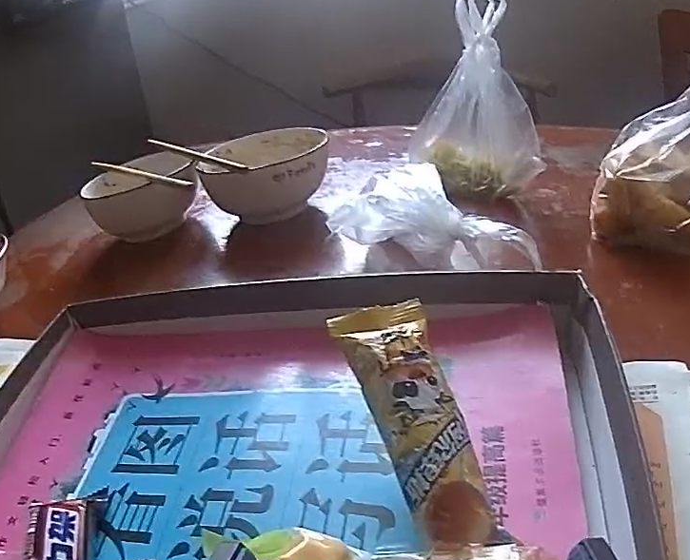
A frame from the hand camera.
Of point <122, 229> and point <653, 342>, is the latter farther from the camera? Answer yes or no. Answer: no
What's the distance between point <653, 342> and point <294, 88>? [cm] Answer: roughly 116.9 centimetres
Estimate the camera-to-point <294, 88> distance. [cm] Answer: roughly 131.2 centimetres
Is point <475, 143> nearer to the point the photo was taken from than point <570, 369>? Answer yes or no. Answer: no
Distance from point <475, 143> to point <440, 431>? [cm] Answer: roughly 32.5 centimetres
